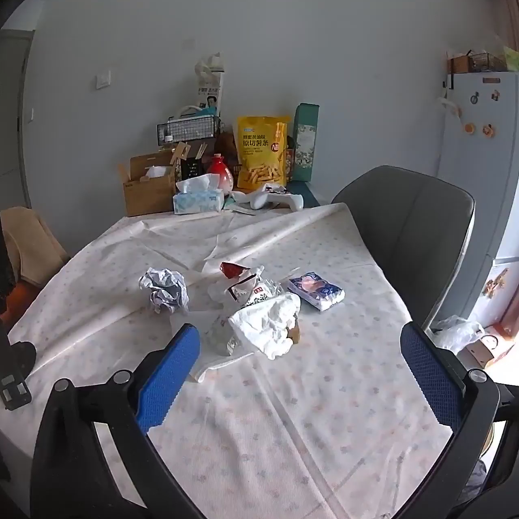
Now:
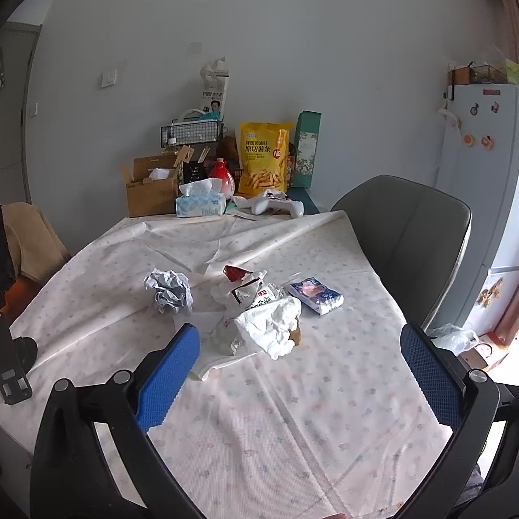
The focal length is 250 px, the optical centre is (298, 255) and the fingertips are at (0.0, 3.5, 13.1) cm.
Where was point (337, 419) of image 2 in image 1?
[339, 421]
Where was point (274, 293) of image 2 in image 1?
[271, 290]
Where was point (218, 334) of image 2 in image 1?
[214, 334]
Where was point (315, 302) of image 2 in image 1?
[315, 298]
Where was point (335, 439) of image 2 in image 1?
[336, 442]
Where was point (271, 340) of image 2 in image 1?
[268, 339]
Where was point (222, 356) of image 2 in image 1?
[219, 357]
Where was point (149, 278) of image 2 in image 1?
[144, 277]
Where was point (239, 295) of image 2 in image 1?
[236, 293]
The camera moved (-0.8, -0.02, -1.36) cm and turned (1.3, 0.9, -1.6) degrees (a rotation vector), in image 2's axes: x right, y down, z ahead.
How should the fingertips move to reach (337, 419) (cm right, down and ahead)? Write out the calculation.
In image 1: (339, 421)
Lens distortion: significant, but it mostly cancels in the depth
Corrected for the turn = (339, 421) rotated by (-1.3, -0.9, 1.6) degrees = (331, 430)
Disparity in y = 430 − 419 = 11 px
Pixels from centre = 430 − 255 = 175 px
Depth = (focal length × move down − pixels from centre × move ahead) / disparity = (250 × (-0.02) − 175 × (-1.36)) / 11 = (-5 − (-238)) / 11 = 233 / 11 = 21.2 cm
Right of the camera ≈ 4.0 cm
Down from the camera ≈ 16.8 cm
From the fingertips = (right, down, depth) − fingertips = (4.0, 16.8, 21.2) − (0.0, 3.5, 13.1) = (4.0, 13.3, 8.1) cm
Is that point where the fingertips would close? no
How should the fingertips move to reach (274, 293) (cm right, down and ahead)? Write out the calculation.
In image 1: (271, 290)
Lens distortion: small
Corrected for the turn = (271, 290) rotated by (-1.3, -0.9, 1.6) degrees = (266, 295)
Disparity in x = 266 − 274 = -8 px, too small to triangulate
Depth by eye ≈ 29.8 cm
Right of the camera = (x − centre x) × depth / focal length = (274 − 298) × 29.8 / 250 = -2.9 cm
Down from the camera = (y − centre y) × depth / focal length = (293 − 255) × 29.8 / 250 = 4.5 cm
From the fingertips = (right, down, depth) − fingertips = (-2.9, 4.5, 29.8) − (0.0, 3.5, 13.1) = (-2.9, 1.0, 16.7) cm
Is that point where the fingertips would close? no
